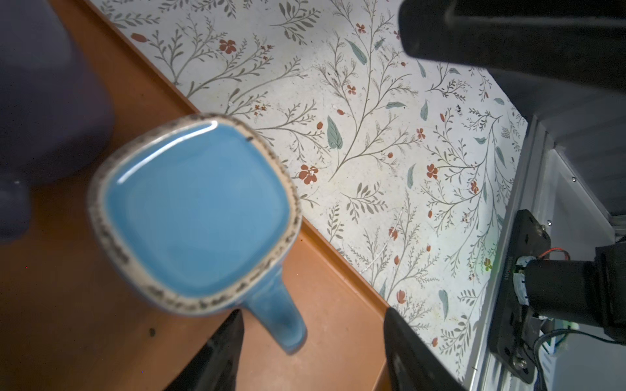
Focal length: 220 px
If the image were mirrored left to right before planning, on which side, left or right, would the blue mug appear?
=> right
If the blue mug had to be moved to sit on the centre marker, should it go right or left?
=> right
